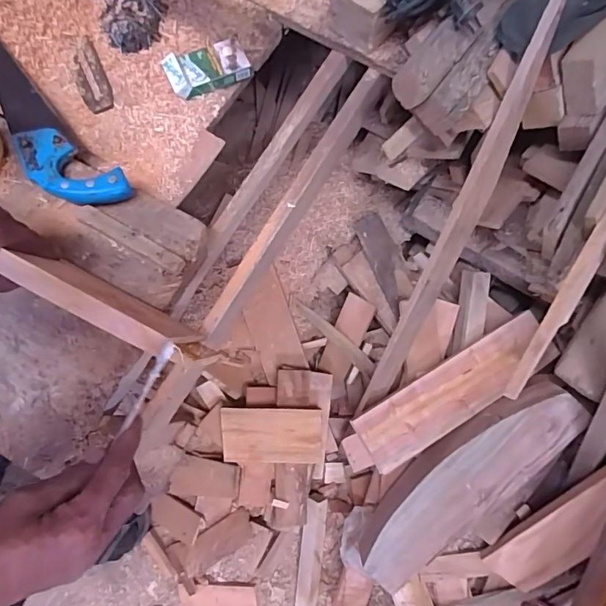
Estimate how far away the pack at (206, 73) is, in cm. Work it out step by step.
Edges: (168, 80), (247, 56)
Real size ≈ 12.0 cm
Apparent size = sqrt((247 - 168)^2 + (80 - 56)^2) = 83 px
Focal length ≈ 440 px
Depth = focal length * real size / apparent size = 440 * 12.0 / 83 = 63.6 cm
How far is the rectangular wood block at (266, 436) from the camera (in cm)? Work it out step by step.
Edges: (221, 436), (323, 436)
Real size ≈ 21.8 cm
Apparent size = 323 - 221 = 102 px
Depth = focal length * real size / apparent size = 440 * 21.8 / 102 = 94.0 cm
